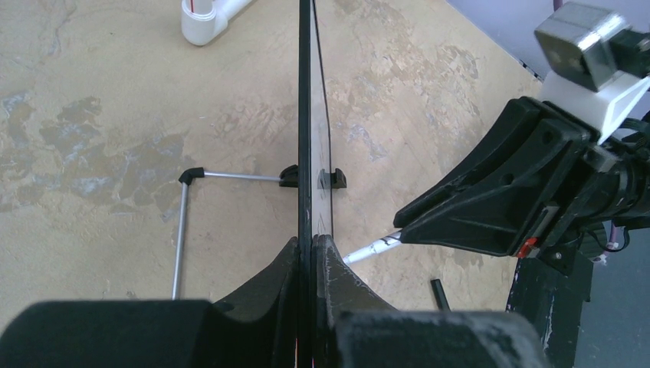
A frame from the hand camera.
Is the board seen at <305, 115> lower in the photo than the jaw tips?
no

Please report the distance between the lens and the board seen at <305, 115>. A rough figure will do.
about 15 cm

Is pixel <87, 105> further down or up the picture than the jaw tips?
up

